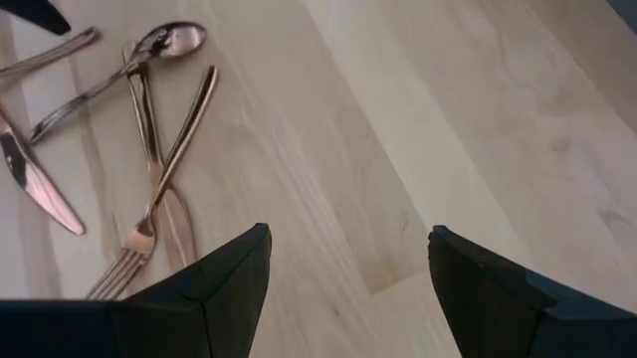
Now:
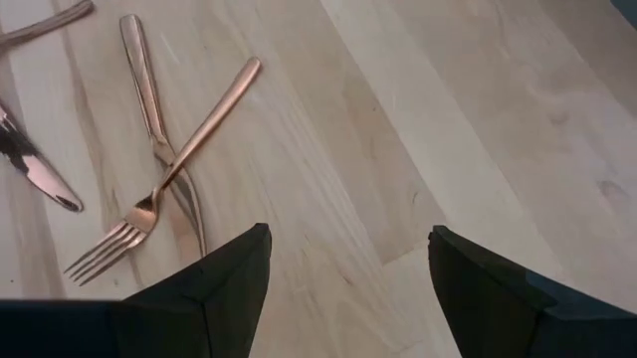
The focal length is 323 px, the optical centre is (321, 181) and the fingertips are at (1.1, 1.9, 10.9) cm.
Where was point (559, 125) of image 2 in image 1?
[561, 153]
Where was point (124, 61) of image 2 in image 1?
[126, 83]
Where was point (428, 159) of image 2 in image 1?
[420, 186]
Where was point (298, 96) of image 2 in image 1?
[291, 125]
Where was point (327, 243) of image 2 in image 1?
[316, 271]
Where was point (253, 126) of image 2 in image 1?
[247, 152]
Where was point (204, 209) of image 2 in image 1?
[197, 234]
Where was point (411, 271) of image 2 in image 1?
[399, 301]
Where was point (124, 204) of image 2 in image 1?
[124, 230]
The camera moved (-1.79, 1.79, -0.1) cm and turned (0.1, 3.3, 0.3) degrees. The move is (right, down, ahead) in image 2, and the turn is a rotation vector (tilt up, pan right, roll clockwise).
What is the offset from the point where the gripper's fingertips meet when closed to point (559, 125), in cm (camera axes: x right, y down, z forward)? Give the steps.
In image 1: (561, 153)
Lens distortion: small
With the camera's turn undone = (561, 153) rotated by (-0.1, -3.3, -0.3) degrees = (533, 154)
Disparity in y = 154 - 125 = 29 px
Pixels from centre = 154 - 181 = -27 px
Depth = (focal length × move down - pixels from centre × move ahead) / disparity = (323 × 1.79 - (-27) × (-0.1)) / 29 = (578.17 - 2.7) / 29 = 575.47 / 29 = 19.8 cm
Right of the camera ≈ 14.8 cm
Down from the camera ≈ -3.4 cm
From the fingertips = (right, down, depth) - fingertips = (14.8, -3.4, 19.8) - (1.1, 1.9, 10.9) = (13.7, -5.3, 8.9) cm
Is that point where the fingertips would close? no
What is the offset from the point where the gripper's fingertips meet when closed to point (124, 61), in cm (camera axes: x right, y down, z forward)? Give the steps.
In image 1: (126, 83)
Lens distortion: small
With the camera's turn undone = (126, 83) rotated by (-0.1, -3.3, -0.3) degrees = (99, 81)
Disparity in x = 99 - 124 = -25 px
Pixels from centre = 99 - 321 = -222 px
Depth = (focal length × move right - pixels from centre × move ahead) / disparity = (323 × (-1.79) - (-222) × (-0.1)) / (-25) = (-578.17 - 22.2) / (-25) = -600.37 / (-25) = 24.0 cm
Right of the camera ≈ -14.8 cm
Down from the camera ≈ -9.0 cm
From the fingertips = (right, down, depth) - fingertips = (-14.8, -9.0, 24.0) - (1.1, 1.9, 10.9) = (-15.9, -10.9, 13.1) cm
Is that point where the fingertips would close? no
